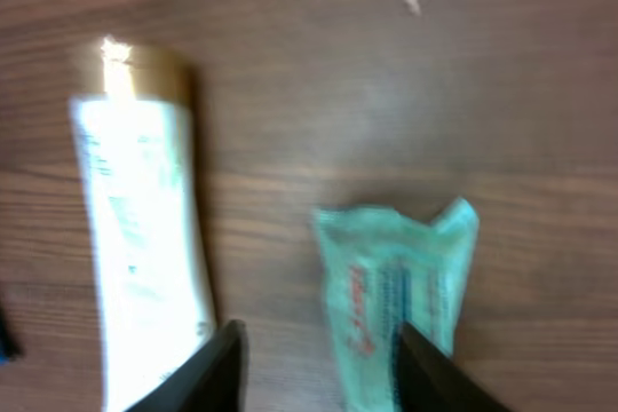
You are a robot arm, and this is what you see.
To slide the white tube away from the crinkly green packet at (395, 259), which way should I push it, left or right, from the camera's view?

left

Reading the scene left to right like a line of text, which comes first, the white tube or the crinkly green packet at (395, 259)?

the white tube

If the photo were read like a map with north at the top, which of the crinkly green packet at (395, 259) or the white tube would be further north?

the white tube

